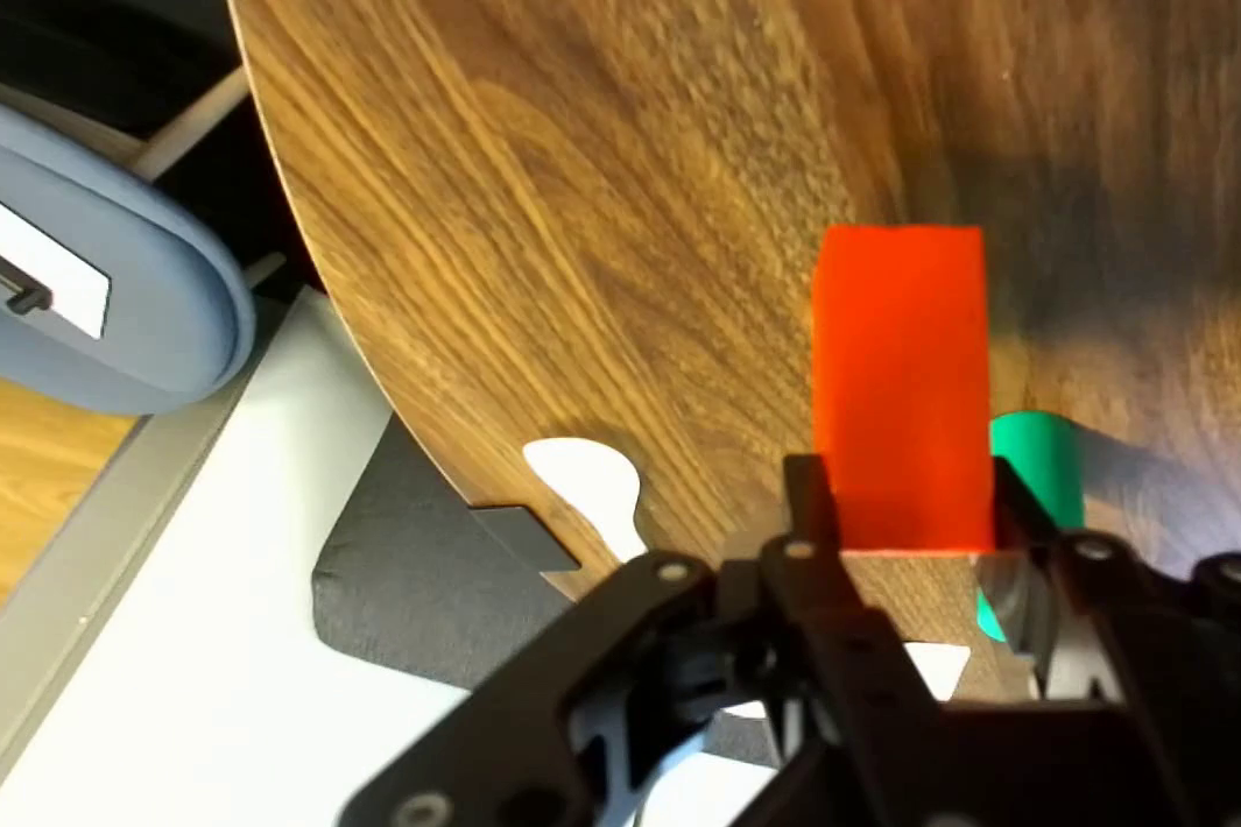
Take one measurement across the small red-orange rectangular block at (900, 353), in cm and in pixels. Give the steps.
Physical size ≈ 6.1 cm
Edge pixels: (899, 227), (903, 557)
Size in pixels = √((903 − 899)² + (557 − 227)²) = 330 px
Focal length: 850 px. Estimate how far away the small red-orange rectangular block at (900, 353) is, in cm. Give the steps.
Distance = focal length × physical size / size in pixels = 850 × 6.1 / 330 = 15.7 cm
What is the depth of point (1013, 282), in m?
0.214
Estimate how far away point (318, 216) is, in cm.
23.1
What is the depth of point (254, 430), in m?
1.589
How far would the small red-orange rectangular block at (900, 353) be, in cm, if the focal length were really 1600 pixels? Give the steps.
Distance = focal length × physical size / size in pixels = 1600 × 6.1 / 330 = 29.6 cm
